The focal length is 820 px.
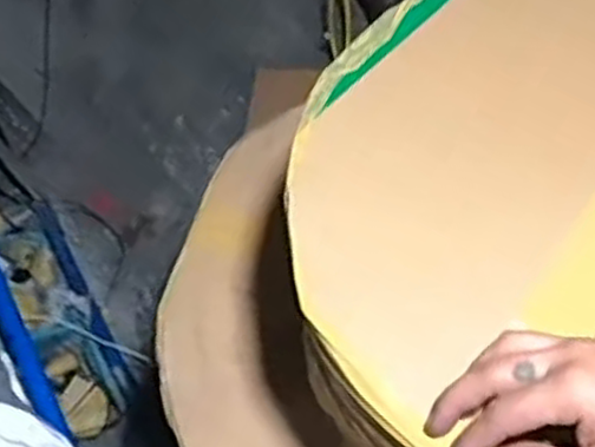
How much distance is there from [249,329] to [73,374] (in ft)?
2.73

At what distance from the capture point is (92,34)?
2.15 m

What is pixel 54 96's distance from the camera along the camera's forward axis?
81.76 inches

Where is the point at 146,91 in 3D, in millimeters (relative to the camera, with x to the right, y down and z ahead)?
(-362, -328, 2070)

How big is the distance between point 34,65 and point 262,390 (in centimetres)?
155.5

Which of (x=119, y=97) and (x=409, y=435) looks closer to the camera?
(x=409, y=435)

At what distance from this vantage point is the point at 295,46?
2.01 meters

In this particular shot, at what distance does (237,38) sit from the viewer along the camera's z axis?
212.2 centimetres

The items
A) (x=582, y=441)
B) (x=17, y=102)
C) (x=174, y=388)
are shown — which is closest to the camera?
(x=582, y=441)

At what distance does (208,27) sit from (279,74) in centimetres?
32.3

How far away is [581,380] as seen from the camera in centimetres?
41.8

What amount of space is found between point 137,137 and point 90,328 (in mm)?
508

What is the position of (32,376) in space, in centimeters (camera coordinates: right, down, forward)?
(-28.0, 16.3, 95.2)

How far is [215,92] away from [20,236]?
0.61 metres

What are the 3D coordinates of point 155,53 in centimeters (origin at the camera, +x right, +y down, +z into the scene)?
(-35.1, -43.2, 211.5)

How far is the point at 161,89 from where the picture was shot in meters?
2.07

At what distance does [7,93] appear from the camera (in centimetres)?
205.8

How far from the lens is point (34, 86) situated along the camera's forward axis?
2082 millimetres

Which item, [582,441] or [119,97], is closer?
[582,441]

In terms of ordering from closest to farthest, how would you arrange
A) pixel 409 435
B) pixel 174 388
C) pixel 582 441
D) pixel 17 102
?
pixel 582 441 → pixel 409 435 → pixel 174 388 → pixel 17 102

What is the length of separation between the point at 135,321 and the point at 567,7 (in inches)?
49.81

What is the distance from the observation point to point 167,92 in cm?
206.5

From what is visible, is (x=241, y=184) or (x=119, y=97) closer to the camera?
(x=241, y=184)
